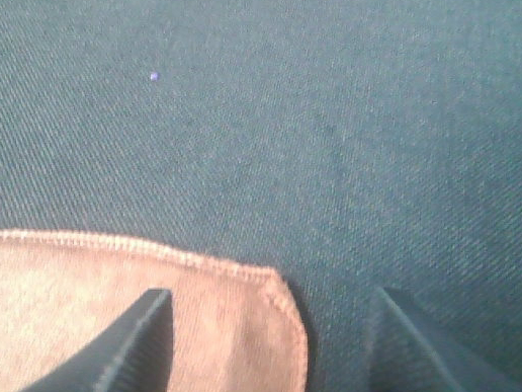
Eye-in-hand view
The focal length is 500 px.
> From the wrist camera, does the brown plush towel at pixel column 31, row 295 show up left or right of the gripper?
left
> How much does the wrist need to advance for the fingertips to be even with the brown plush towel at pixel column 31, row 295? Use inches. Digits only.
1.4
